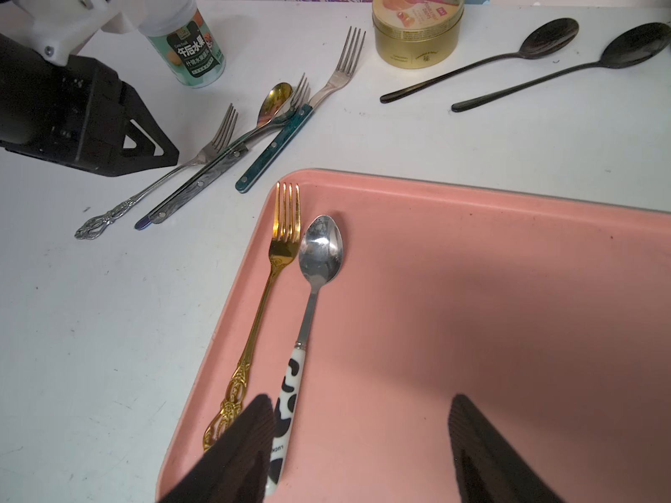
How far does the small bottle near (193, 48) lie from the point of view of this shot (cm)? Around 33.4cm.
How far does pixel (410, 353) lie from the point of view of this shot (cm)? Around 20.3cm.
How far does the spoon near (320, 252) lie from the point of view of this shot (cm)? Around 23.2cm.
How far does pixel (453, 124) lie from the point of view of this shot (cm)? Around 27.5cm.
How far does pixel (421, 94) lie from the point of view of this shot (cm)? Around 29.8cm.
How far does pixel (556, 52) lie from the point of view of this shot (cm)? Around 28.4cm.
